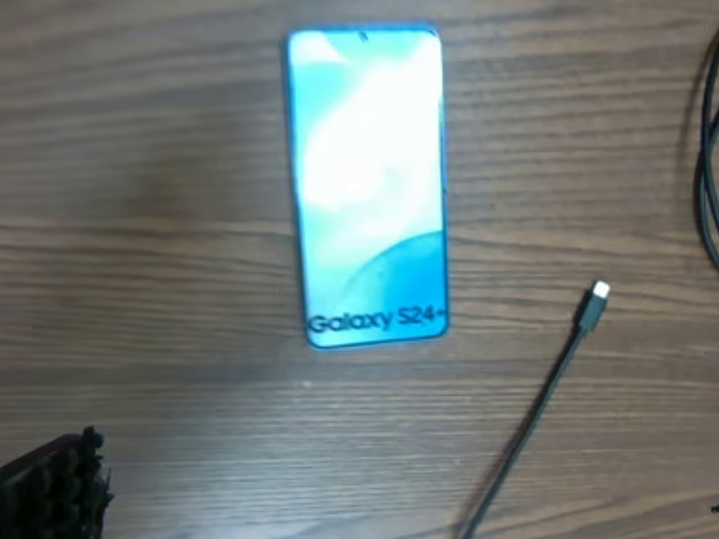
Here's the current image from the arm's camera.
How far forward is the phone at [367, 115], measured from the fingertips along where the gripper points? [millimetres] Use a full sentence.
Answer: The fingertips would come level with the phone at [367, 115] after a forward move of 230 mm.
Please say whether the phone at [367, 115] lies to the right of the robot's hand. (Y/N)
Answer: N.
